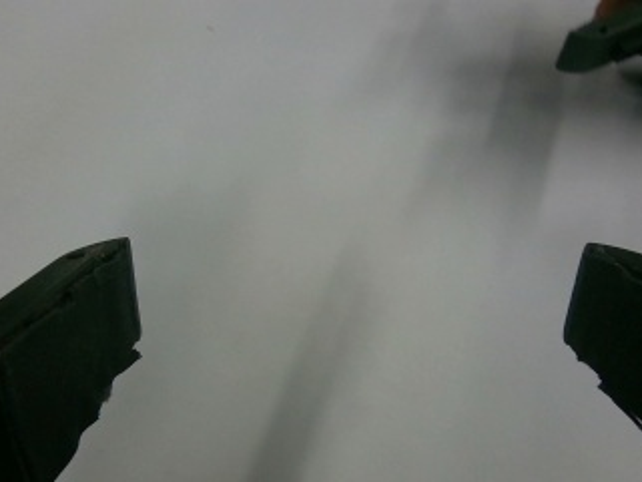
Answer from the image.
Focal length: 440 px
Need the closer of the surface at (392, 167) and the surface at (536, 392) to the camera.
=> the surface at (536, 392)
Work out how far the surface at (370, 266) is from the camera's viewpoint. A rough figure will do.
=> 23 centimeters
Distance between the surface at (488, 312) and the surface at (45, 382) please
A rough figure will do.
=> 21 centimeters
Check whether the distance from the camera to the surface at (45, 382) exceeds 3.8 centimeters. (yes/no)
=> yes
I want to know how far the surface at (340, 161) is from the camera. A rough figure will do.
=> 26 centimeters
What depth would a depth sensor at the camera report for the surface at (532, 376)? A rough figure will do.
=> 21 centimeters
